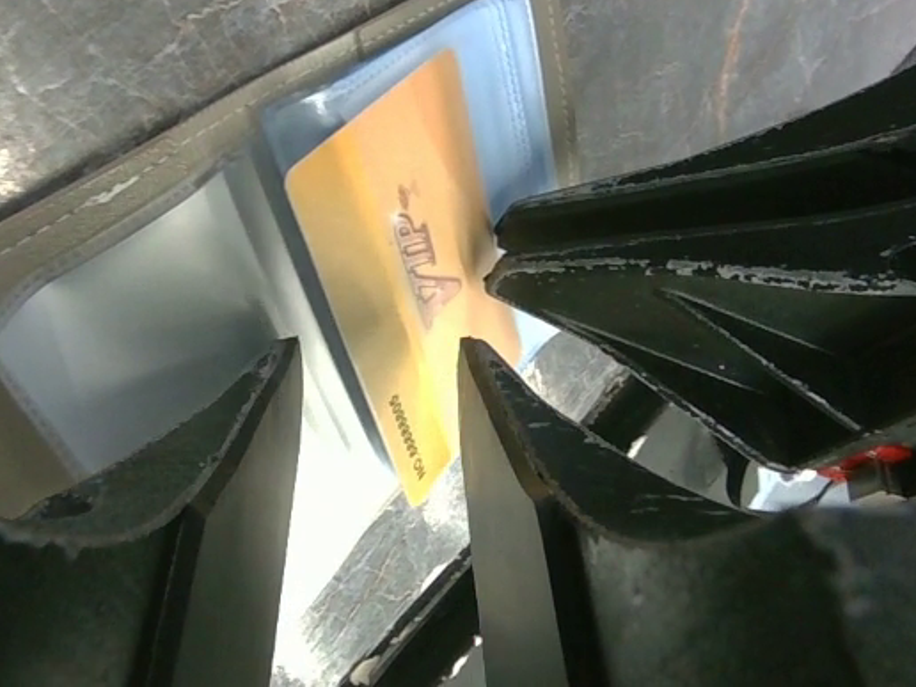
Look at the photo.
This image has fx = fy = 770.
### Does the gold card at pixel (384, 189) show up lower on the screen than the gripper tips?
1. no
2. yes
1

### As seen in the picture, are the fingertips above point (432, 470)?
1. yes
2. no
1

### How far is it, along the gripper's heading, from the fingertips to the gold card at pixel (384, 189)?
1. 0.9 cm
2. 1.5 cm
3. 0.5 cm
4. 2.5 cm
4

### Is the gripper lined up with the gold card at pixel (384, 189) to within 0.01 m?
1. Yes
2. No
2

